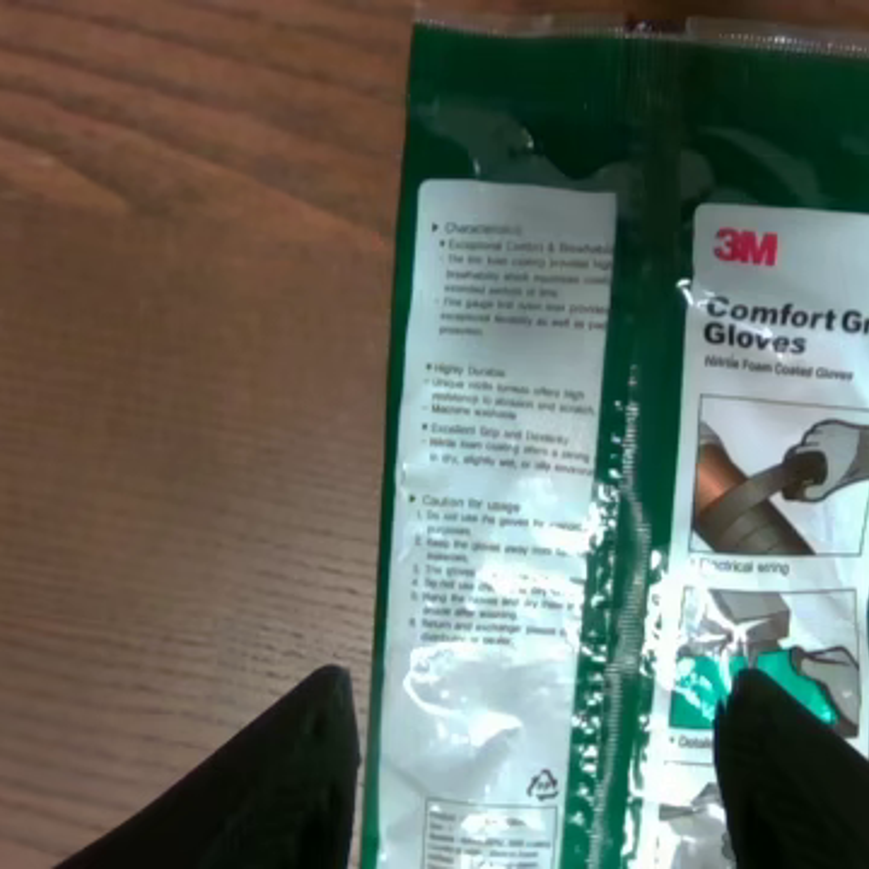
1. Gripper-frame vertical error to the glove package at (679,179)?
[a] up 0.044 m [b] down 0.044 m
a
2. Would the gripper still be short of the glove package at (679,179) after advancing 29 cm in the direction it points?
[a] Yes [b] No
b
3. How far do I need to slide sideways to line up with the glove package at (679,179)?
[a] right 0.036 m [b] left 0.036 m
a
